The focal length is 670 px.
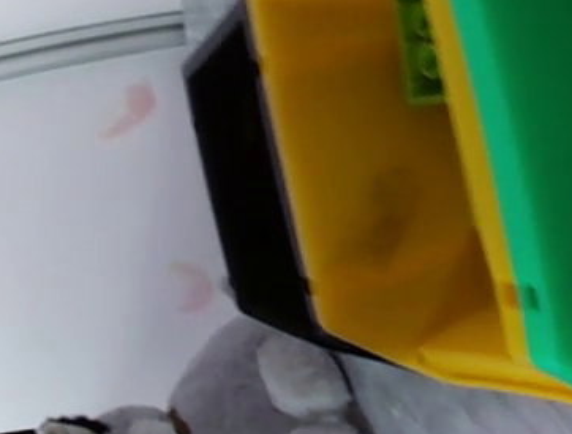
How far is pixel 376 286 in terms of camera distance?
0.263 metres

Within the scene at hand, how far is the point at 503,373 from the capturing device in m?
0.228

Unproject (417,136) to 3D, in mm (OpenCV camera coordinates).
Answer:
(54, -34, 274)

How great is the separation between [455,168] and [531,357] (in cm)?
14.3

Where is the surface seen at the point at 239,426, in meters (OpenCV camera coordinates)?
(-0.034, 0.139, 0.430)

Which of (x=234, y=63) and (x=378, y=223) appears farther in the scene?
(x=234, y=63)

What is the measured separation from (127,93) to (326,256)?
0.474 m

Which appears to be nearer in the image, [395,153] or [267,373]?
[395,153]

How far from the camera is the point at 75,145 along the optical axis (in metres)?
0.654

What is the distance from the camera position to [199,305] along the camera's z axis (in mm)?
709

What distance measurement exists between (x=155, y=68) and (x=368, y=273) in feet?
1.598

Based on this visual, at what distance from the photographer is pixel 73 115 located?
2.138 ft

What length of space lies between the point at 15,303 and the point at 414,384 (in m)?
0.440

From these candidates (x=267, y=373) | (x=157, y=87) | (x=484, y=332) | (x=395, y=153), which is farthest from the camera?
(x=157, y=87)

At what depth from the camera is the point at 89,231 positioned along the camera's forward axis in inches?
26.11

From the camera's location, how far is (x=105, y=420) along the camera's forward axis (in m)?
0.422

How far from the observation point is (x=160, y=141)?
688mm

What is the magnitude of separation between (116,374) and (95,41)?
1.114ft

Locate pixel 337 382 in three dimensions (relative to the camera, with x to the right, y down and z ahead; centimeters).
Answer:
(3.3, 11.3, 44.9)

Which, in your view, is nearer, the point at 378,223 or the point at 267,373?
the point at 378,223

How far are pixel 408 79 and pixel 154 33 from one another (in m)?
0.461

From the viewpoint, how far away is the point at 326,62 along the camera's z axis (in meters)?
0.261

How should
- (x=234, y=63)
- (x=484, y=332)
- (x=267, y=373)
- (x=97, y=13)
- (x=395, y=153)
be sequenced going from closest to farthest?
(x=484, y=332)
(x=395, y=153)
(x=234, y=63)
(x=267, y=373)
(x=97, y=13)
